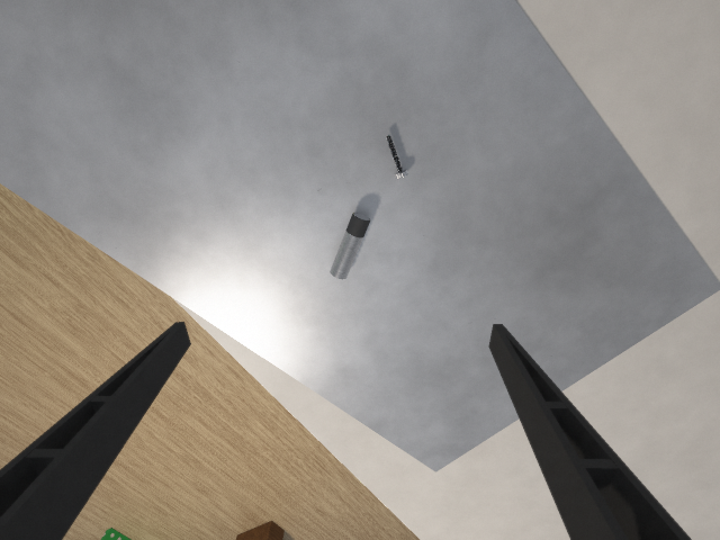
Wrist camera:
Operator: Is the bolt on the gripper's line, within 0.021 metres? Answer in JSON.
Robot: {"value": false}
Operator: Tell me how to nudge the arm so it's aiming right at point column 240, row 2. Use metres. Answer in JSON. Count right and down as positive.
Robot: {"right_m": -0.092, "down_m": -0.123}
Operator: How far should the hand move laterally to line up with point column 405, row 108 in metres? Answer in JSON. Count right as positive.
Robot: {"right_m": 0.038}
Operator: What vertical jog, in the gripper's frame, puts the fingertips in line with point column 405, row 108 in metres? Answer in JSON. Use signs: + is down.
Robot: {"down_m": -0.050}
